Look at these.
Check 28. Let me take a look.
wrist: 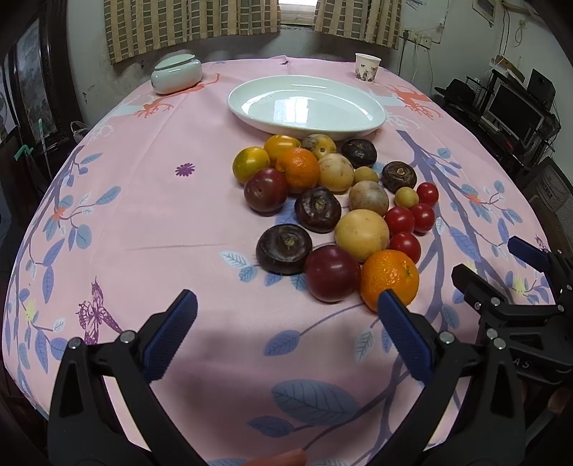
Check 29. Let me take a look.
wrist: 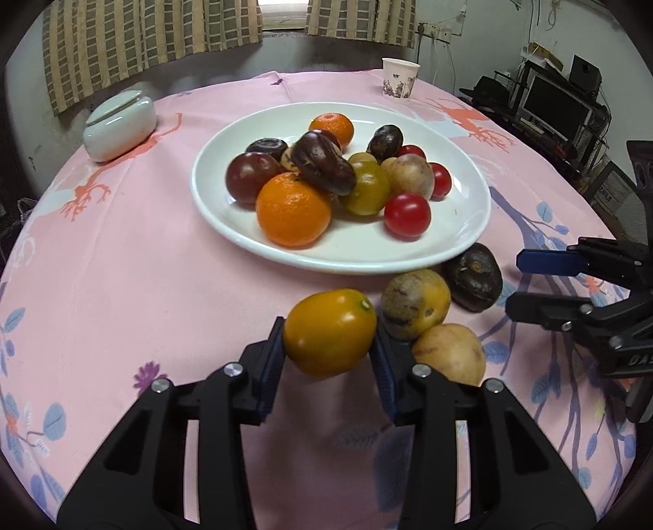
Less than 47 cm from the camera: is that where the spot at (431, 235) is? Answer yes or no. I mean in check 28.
yes

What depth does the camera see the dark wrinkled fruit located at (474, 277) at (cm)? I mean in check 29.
Maybe 13.7 cm.

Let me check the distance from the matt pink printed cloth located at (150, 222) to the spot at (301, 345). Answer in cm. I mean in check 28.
That's roughly 17.7 cm.

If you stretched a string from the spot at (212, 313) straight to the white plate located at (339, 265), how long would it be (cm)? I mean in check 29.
Around 8.1 cm.

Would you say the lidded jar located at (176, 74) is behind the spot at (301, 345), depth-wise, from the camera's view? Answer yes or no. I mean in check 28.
yes

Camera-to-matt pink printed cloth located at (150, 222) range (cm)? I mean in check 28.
19.0 cm from the camera.

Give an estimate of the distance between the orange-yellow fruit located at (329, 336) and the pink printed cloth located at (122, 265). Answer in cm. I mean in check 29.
They're about 17.1 cm apart.

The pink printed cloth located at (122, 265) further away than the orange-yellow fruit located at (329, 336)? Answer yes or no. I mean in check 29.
yes

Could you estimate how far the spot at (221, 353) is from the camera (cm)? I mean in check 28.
It's about 12.8 cm away.

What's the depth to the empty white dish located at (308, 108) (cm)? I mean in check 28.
I'd estimate 33.8 cm.

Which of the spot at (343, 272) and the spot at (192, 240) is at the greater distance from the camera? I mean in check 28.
The farther one is the spot at (192, 240).

